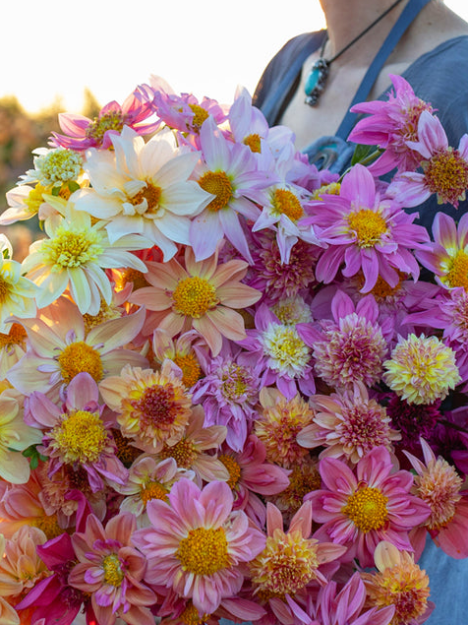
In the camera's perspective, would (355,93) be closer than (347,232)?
No

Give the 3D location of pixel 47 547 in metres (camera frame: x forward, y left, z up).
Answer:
(0.66, 0.16, -0.21)

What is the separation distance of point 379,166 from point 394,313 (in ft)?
0.51

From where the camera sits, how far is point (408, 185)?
0.75 m

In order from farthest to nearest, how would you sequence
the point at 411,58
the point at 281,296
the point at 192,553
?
1. the point at 411,58
2. the point at 281,296
3. the point at 192,553

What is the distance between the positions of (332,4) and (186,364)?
0.81 meters

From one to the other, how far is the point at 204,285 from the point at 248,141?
0.17 metres

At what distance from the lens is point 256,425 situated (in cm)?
69

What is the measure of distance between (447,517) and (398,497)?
2.8 inches

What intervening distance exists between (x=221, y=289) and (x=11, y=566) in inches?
12.4

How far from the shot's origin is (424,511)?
68 centimetres

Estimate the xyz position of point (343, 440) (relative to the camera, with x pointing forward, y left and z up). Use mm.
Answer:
(682, -99, -116)

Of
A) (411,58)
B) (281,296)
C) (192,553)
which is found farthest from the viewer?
(411,58)

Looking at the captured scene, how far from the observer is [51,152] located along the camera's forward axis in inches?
30.7

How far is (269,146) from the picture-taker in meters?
0.79

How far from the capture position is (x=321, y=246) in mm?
729

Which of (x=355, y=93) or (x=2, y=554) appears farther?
(x=355, y=93)

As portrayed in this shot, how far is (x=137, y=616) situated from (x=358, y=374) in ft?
0.96

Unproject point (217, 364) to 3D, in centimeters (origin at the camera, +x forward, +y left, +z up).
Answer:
(70, 2, -5)

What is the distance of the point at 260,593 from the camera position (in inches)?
27.1

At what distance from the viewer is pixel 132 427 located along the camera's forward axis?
2.10 ft

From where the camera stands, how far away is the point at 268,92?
1.51 m

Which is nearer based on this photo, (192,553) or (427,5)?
(192,553)
